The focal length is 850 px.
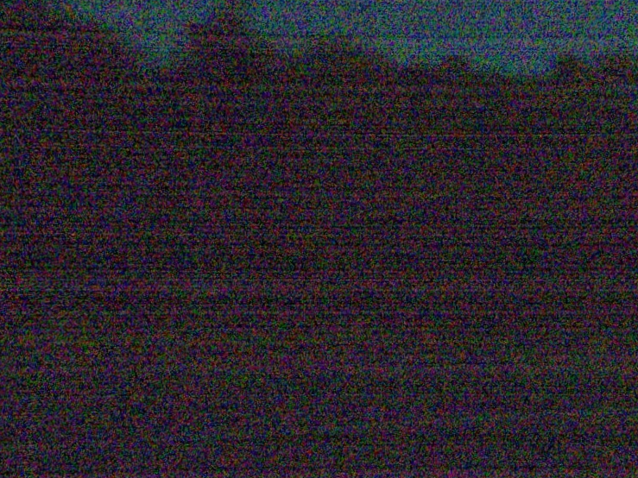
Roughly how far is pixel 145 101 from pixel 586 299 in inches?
914

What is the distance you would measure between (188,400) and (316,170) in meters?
24.9

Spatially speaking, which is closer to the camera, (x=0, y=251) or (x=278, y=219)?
(x=0, y=251)

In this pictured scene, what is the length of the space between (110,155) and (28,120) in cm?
397

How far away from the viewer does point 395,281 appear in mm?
37927

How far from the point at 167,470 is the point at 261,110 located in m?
29.0

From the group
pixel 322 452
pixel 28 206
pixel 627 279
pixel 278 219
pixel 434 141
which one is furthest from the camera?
pixel 627 279

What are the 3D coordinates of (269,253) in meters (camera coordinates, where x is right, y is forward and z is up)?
(-1.85, 35.52, -0.58)

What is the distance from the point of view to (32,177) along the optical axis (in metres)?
39.8

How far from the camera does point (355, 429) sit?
366 inches

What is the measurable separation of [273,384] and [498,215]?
2979 centimetres

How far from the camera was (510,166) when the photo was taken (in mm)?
39061

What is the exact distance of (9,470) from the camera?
7.25 m

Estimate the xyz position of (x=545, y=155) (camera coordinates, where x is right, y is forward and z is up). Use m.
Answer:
(10.82, 39.83, 3.87)

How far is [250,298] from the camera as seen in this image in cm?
3520

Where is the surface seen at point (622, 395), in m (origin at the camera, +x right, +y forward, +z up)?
(4.82, 12.85, -2.38)

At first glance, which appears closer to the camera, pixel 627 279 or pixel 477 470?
pixel 477 470

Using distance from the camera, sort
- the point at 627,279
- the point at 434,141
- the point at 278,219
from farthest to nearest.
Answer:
the point at 627,279 → the point at 434,141 → the point at 278,219

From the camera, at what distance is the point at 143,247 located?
34.6 metres

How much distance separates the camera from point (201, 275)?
3307 centimetres

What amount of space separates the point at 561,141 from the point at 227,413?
32390 millimetres

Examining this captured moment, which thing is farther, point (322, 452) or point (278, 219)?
point (278, 219)

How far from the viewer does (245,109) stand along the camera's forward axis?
36.3 metres
